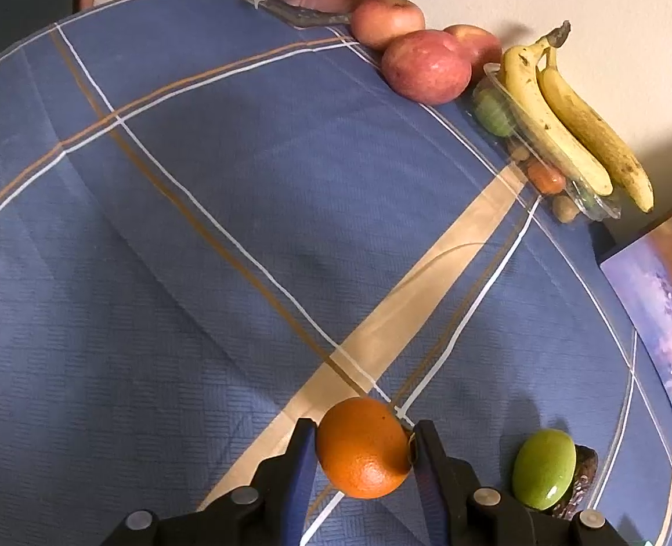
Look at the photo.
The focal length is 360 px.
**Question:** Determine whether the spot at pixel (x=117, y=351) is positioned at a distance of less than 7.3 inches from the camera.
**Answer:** yep

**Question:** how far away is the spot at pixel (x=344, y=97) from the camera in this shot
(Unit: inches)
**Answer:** Roughly 10.0 inches from the viewpoint.

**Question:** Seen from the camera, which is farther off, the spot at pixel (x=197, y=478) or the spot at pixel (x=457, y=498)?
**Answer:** The spot at pixel (x=197, y=478) is deeper.

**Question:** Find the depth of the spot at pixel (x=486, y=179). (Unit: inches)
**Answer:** It's roughly 10.8 inches from the lens.

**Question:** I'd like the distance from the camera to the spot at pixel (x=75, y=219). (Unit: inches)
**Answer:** Looks like 5.7 inches.

